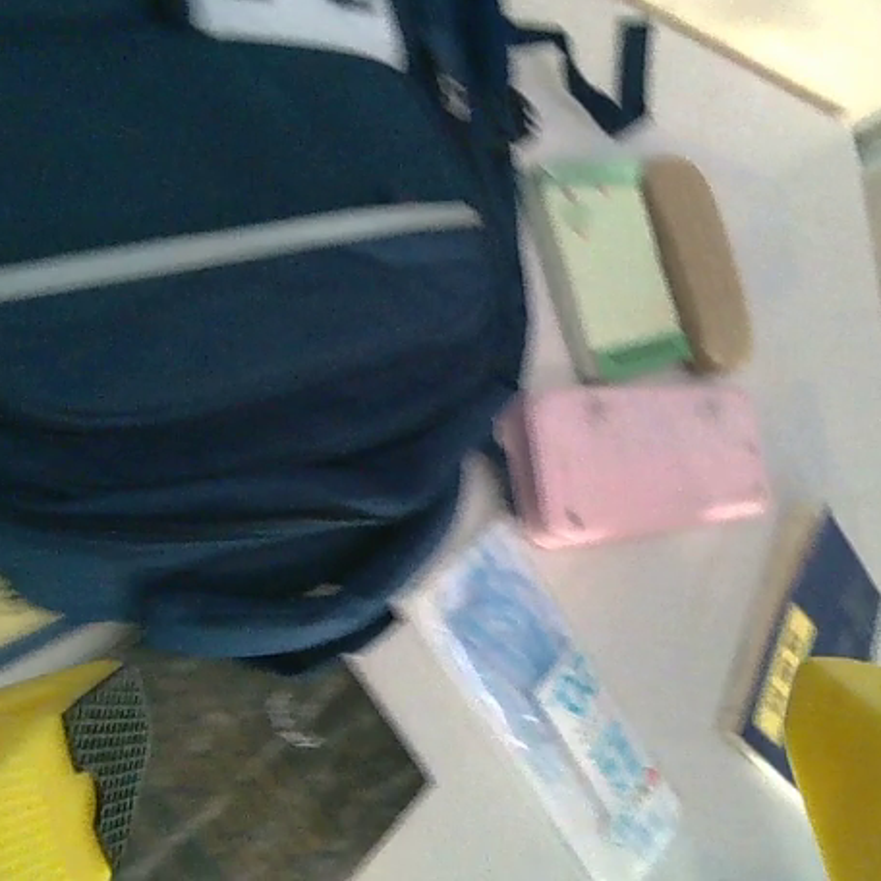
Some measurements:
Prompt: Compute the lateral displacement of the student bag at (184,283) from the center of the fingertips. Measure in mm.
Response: 102 mm left

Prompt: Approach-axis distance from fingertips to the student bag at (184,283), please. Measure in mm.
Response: 204 mm

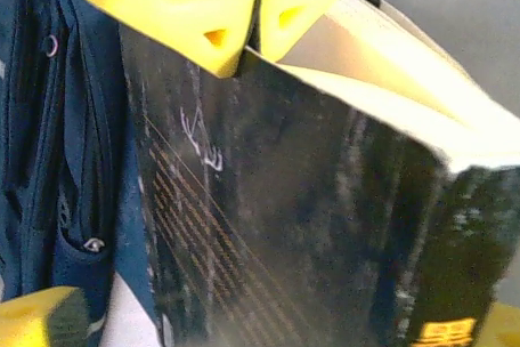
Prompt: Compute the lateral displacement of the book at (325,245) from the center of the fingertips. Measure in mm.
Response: 13 mm right

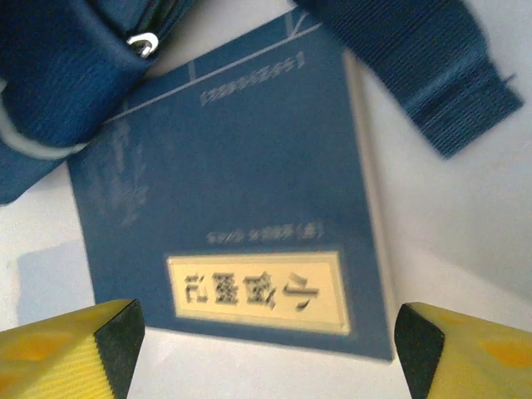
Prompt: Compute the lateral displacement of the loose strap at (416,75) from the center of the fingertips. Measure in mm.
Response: 43 mm right

